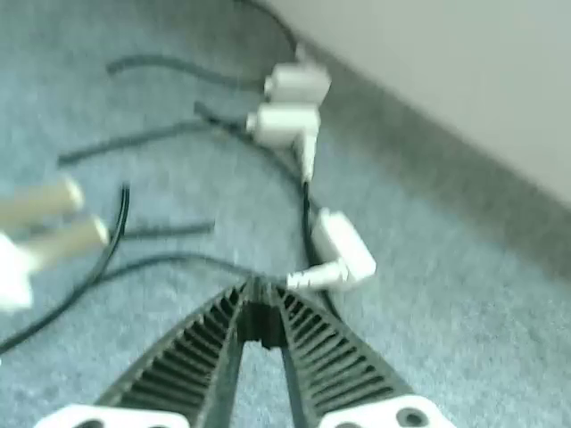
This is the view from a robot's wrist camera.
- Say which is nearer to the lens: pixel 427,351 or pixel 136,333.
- Pixel 136,333.
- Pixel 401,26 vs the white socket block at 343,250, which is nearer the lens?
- The white socket block at 343,250.
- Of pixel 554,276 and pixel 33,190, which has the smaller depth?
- Pixel 33,190.
